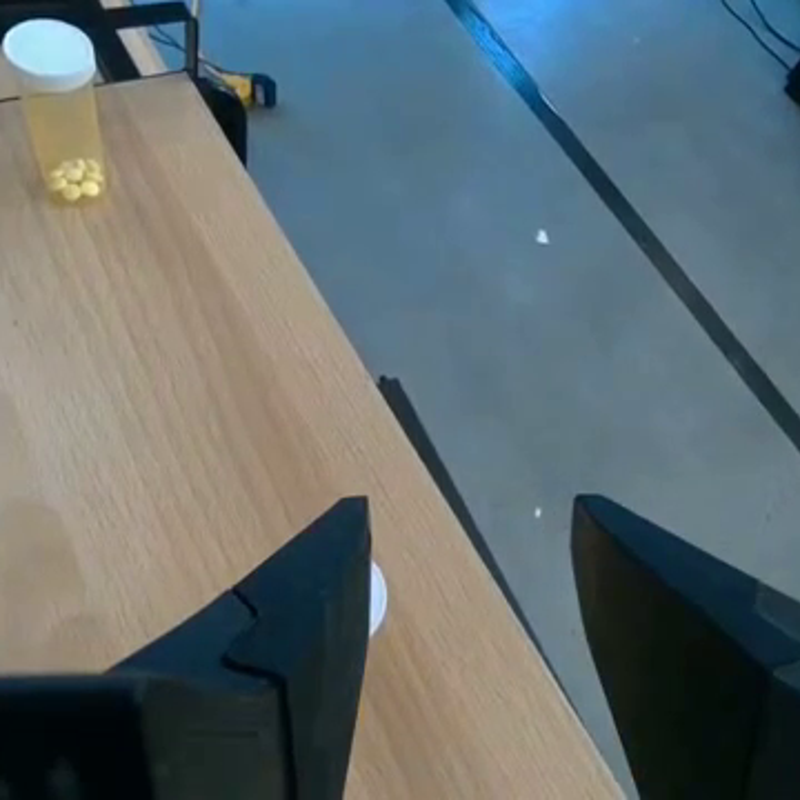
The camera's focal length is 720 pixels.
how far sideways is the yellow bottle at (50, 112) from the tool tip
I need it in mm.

left by 134 mm

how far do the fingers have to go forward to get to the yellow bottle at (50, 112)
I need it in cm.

16.4 cm

